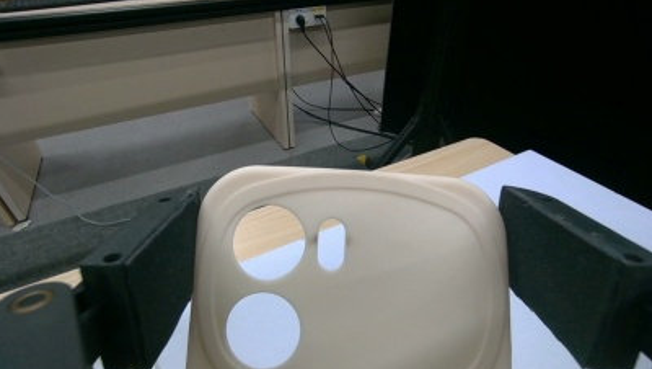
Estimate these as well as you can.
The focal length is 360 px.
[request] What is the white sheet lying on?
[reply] The white sheet is on a light wooden table.
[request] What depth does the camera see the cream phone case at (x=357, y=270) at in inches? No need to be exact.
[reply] 3
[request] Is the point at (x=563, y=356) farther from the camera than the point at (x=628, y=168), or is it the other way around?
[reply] point at (x=628, y=168)
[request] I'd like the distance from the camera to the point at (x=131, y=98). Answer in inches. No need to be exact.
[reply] 55
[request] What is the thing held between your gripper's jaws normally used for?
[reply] Protecting a phone
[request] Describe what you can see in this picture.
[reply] A cream phone case with camera cutouts is held between two dark gripper jaws above a table with a white sheet on it, with desks and black cables in the background.
